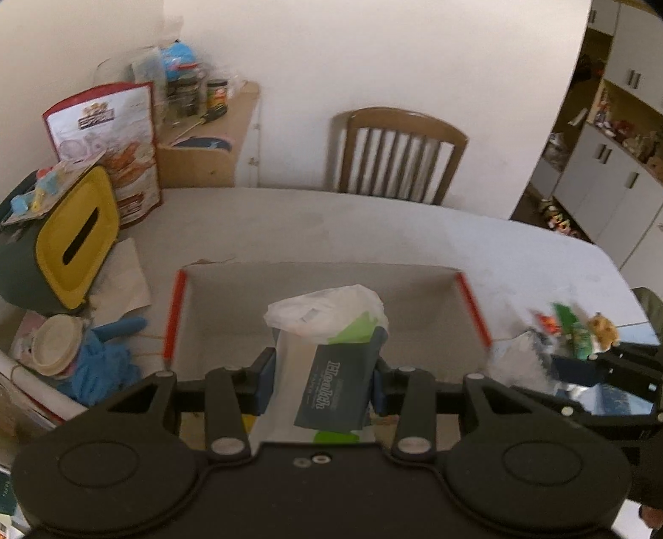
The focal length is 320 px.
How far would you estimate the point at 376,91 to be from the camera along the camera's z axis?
3.284 ft

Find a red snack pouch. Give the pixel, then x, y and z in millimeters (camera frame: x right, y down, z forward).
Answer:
(113, 149), at (-307, -174, 347)

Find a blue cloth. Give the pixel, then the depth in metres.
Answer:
(100, 356), 0.252 metres

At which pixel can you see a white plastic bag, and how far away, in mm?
(329, 310), 160 mm

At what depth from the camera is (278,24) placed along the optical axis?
0.789 m

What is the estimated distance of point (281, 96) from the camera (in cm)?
98.1

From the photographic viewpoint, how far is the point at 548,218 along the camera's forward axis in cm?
220.8

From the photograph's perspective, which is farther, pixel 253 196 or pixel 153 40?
pixel 153 40

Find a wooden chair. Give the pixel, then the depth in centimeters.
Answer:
(397, 152), 110.4 centimeters

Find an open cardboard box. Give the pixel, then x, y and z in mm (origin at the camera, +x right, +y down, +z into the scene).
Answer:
[175, 314], at (-124, 35, 230)

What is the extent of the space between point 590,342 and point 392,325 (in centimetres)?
33.4

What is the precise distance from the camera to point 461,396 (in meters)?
0.088

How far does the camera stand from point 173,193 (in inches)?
20.06

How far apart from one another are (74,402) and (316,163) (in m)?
1.134

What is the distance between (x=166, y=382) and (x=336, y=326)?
8.7cm

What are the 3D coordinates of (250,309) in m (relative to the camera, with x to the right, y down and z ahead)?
(-0.081, 0.039, 0.310)

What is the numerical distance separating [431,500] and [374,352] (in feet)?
0.311

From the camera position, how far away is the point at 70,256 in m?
0.277

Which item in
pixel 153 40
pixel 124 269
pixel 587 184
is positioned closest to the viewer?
pixel 124 269

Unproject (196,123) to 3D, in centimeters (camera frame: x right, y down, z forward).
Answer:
(-33.0, -36.3, 67.3)

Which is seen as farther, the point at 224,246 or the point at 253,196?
the point at 253,196

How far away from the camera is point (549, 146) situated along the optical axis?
2.284 m
